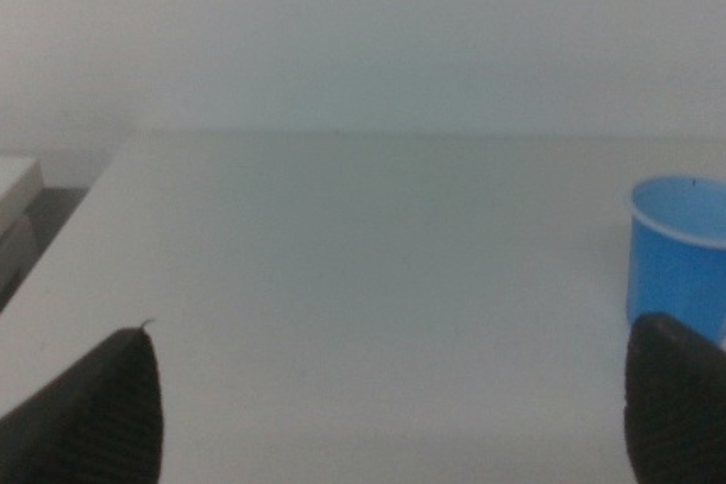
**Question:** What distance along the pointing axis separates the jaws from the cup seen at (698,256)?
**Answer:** 8.7 inches.

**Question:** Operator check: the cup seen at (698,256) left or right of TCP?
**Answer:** Right.

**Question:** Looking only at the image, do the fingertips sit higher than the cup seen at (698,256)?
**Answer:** No.

